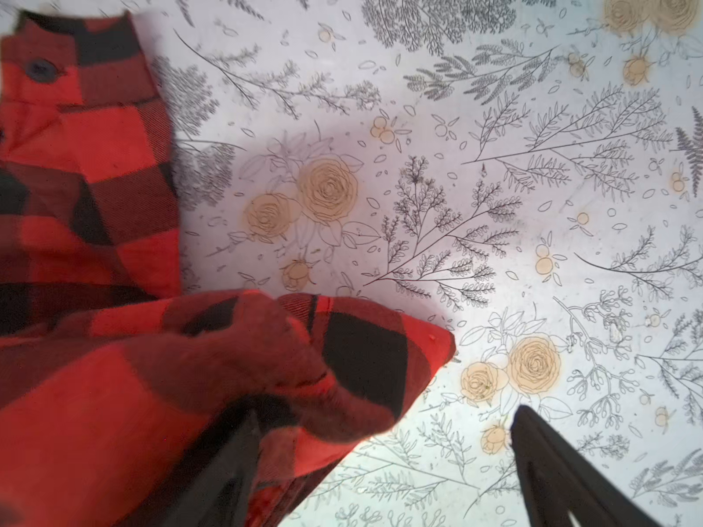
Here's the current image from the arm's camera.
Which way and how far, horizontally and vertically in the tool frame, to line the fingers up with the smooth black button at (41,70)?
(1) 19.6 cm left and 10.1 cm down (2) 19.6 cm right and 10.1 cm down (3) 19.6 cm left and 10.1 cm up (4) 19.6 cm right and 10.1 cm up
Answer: 3
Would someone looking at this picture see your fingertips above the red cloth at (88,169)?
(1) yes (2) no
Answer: 2
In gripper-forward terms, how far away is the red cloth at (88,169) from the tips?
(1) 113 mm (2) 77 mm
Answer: 1
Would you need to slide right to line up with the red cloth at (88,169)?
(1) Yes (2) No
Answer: 2
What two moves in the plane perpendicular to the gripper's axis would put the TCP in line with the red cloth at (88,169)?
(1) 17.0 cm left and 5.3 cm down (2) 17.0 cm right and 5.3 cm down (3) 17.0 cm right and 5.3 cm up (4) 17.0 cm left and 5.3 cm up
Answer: 4
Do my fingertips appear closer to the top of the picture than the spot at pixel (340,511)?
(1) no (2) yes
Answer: 2
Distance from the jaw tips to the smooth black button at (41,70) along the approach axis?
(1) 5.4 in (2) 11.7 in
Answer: 1
